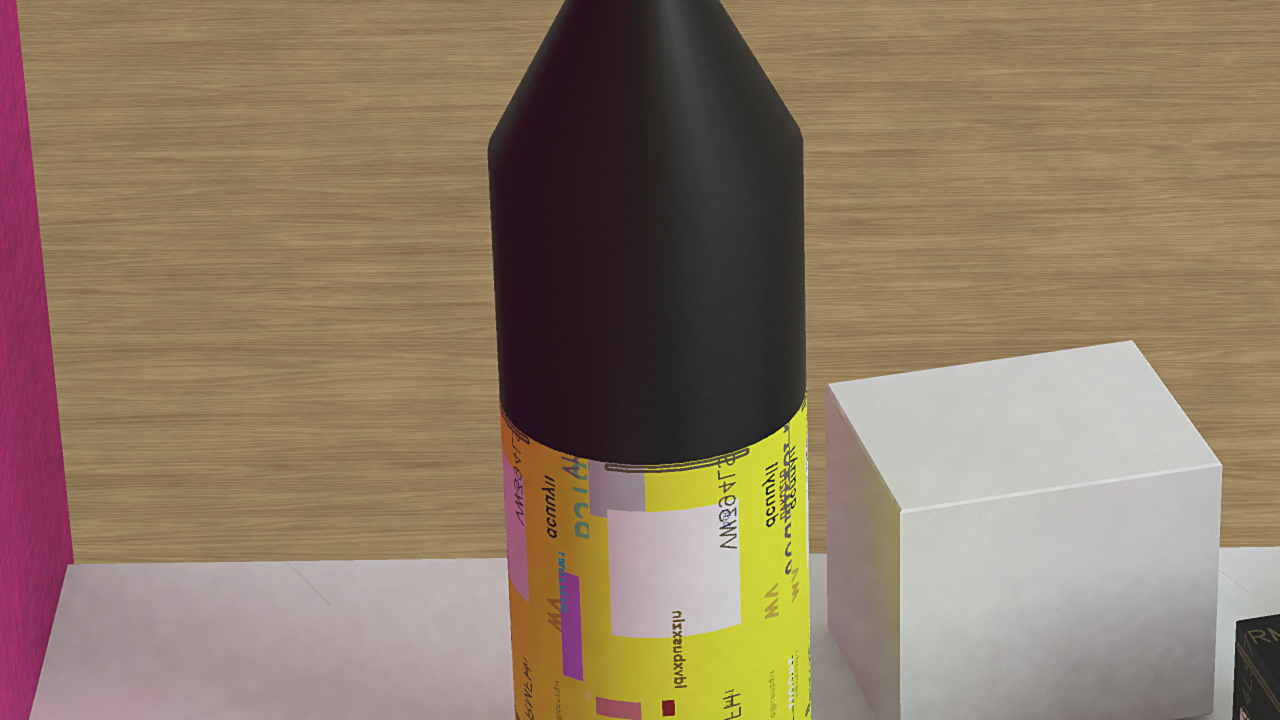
**Question:** From this vantage point, how far off is the spot at pixel x=282, y=551?
**Answer:** It's about 8.9 feet away.

**Question:** Estimate how far from the lens the box at x=1023, y=541 is.
**Answer:** Approximately 4.5 feet.

**Question:** Looking at this photo, what's the depth of the spot at pixel x=1279, y=622?
**Answer:** 4.4 feet from the camera.

**Question:** When you look at this photo, can you tell me which of the two, the spot at pixel x=1203, y=46 or the spot at pixel x=493, y=718, is positioned farther away from the camera that took it?
**Answer:** It's the spot at pixel x=1203, y=46.

**Question:** What's the straight distance from the spot at pixel x=980, y=514 over to the spot at pixel x=1203, y=46?
**Answer:** Approximately 6.5 feet.

**Question:** Camera distance of the spot at pixel x=325, y=602?
**Answer:** I'd estimate 4.9 feet.

**Question:** I want to know how far the spot at pixel x=745, y=680 is from the camera.
**Answer:** 4.3 feet, roughly.

